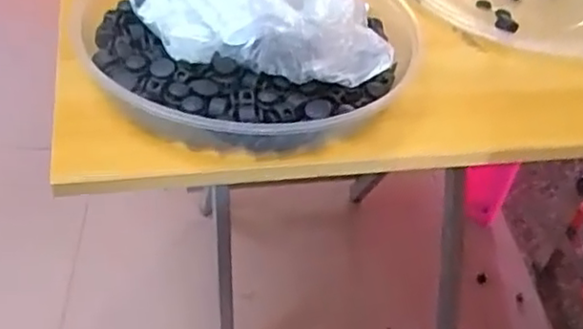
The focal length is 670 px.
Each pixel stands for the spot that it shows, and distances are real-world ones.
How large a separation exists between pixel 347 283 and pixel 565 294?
1.053ft

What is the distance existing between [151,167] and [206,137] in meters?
0.038

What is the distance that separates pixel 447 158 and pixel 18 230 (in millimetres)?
1605

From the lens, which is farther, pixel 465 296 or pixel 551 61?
pixel 465 296

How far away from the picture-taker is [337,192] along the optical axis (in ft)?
3.592

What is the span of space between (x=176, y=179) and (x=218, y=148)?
3.1 cm

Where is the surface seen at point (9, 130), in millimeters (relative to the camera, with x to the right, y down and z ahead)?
(-688, -82, 1591)

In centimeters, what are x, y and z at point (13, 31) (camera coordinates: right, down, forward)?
(-65.2, -31.2, 151.6)

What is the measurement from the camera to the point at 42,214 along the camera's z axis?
69.10 inches

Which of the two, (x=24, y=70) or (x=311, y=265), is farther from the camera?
(x=24, y=70)

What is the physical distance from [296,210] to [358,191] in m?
0.105

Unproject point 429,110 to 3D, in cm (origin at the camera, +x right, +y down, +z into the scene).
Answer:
(9.4, -3.7, 46.0)

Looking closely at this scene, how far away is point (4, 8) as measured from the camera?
59.27 inches

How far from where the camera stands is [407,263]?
42.78 inches

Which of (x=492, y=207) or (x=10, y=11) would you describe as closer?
(x=492, y=207)

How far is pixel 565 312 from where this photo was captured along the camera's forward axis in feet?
3.392

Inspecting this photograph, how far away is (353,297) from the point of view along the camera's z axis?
1.094 m

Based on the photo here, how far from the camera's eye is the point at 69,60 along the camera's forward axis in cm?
45.8

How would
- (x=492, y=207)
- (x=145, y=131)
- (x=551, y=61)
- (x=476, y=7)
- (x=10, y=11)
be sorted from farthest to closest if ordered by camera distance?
(x=10, y=11) > (x=492, y=207) > (x=476, y=7) > (x=551, y=61) > (x=145, y=131)

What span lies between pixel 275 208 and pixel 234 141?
0.701 metres

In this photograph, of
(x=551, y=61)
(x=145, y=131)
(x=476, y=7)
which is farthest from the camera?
(x=476, y=7)

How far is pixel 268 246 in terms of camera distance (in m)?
1.098

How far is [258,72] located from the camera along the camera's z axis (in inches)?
16.66
